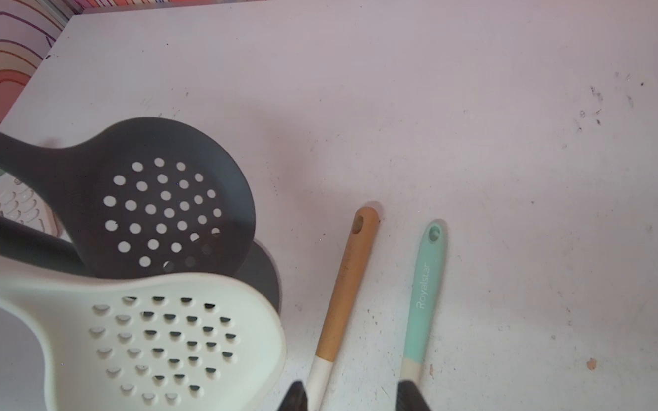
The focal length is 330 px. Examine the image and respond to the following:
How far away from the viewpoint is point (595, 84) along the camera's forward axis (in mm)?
313

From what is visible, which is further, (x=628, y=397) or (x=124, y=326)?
(x=628, y=397)

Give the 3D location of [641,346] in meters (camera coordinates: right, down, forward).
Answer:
(0.224, 0.094, 0.223)

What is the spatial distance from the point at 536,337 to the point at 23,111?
75.1 centimetres

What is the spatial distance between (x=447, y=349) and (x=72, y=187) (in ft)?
0.880

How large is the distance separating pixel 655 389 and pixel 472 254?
14.4cm

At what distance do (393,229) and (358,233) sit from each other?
0.039 meters

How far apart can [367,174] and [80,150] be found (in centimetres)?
23.0

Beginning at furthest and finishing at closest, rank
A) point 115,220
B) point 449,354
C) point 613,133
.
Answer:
point 613,133 → point 449,354 → point 115,220

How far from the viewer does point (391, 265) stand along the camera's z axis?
0.297 meters

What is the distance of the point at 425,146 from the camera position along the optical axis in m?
0.337

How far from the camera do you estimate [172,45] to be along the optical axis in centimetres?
52.5

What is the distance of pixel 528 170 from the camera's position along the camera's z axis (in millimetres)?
299

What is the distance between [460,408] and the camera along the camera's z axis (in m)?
0.240

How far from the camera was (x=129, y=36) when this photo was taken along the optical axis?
0.567m

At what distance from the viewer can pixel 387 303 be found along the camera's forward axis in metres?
0.285

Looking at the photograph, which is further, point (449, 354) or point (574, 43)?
point (574, 43)

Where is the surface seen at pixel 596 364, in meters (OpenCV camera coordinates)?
(0.193, 0.107, 0.227)

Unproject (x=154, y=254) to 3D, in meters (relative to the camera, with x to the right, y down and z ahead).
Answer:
(-0.104, 0.028, 0.209)

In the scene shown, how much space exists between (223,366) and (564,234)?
0.276 meters

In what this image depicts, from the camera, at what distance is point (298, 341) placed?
0.953ft

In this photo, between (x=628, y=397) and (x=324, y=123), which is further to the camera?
(x=324, y=123)

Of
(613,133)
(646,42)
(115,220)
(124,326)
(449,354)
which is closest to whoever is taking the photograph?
(124,326)
